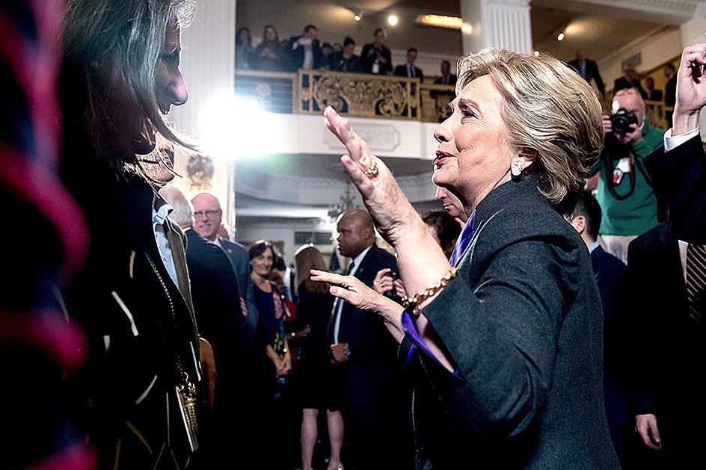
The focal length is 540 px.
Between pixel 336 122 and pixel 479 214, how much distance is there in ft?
1.37

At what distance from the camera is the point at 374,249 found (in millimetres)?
3366

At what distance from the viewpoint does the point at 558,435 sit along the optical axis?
3.01 feet

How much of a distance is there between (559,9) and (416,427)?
1168 centimetres

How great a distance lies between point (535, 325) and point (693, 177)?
1.27 m

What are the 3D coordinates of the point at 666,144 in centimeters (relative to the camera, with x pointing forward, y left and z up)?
(173, -103, 30)

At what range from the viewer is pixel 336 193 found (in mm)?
14286

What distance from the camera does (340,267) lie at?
458 inches

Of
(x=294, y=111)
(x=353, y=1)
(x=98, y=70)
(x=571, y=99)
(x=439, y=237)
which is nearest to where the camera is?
(x=98, y=70)

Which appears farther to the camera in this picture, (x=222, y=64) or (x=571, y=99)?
(x=222, y=64)

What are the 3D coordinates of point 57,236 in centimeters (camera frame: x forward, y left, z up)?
(43, 23, 0)

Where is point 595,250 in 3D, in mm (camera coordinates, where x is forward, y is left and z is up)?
(2364, -1082, -69)

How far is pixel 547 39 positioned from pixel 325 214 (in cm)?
724

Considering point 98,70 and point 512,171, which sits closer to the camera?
point 98,70

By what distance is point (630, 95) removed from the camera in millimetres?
3116

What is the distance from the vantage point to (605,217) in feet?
11.6

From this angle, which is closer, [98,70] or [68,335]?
[68,335]

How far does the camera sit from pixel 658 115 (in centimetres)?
1001

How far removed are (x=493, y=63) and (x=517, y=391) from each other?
2.47 feet

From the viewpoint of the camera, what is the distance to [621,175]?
338 cm

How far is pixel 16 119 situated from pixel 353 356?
282 centimetres

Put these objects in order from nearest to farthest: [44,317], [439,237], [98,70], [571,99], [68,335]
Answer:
[44,317] → [68,335] → [98,70] → [571,99] → [439,237]

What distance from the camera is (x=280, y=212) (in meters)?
15.1
